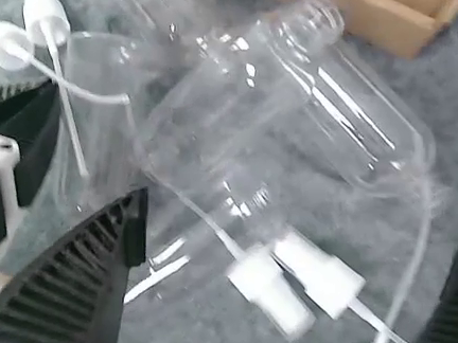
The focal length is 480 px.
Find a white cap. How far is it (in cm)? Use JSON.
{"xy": [43, 10], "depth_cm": 28.2}
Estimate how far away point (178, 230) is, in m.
0.252
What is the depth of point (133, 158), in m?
0.264
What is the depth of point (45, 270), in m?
0.097
